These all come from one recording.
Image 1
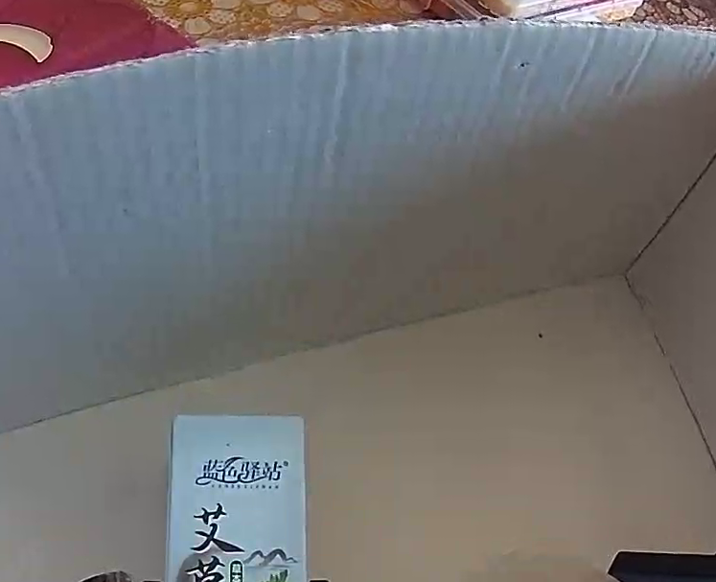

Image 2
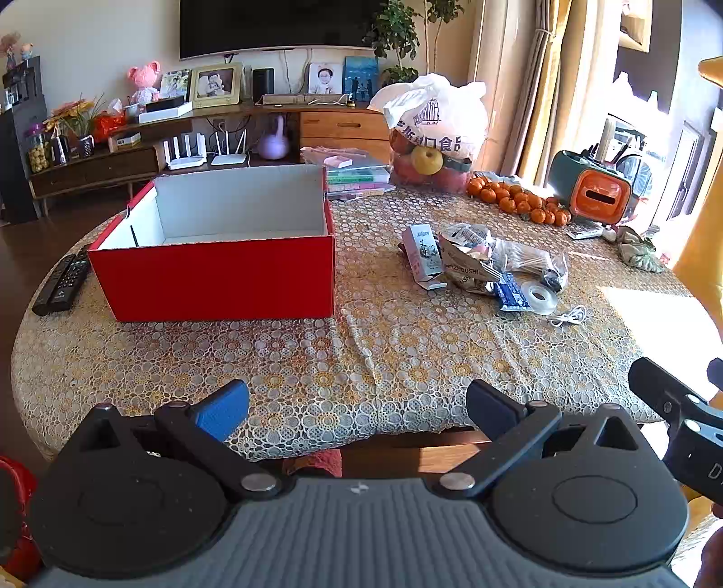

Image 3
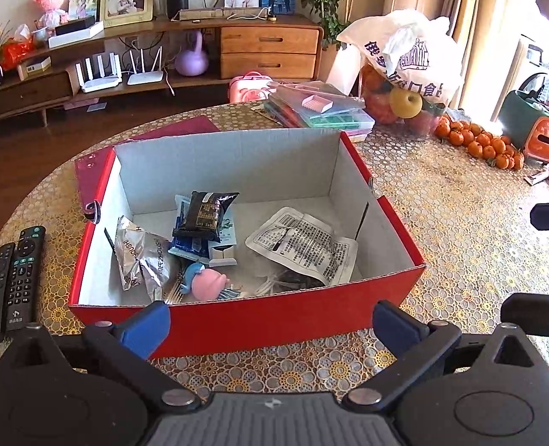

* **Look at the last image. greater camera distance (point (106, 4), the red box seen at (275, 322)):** point (106, 4)
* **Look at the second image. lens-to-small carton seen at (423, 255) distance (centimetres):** 42.7
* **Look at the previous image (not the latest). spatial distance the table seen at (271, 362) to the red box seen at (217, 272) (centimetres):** 10.7
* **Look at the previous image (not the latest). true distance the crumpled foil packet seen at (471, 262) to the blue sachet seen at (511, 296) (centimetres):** 7.8
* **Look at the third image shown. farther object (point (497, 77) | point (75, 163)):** point (497, 77)
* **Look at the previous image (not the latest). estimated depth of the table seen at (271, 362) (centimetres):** 33.3
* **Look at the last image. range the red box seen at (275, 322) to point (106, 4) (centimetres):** 198.9
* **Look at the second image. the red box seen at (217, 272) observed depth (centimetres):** 32.1
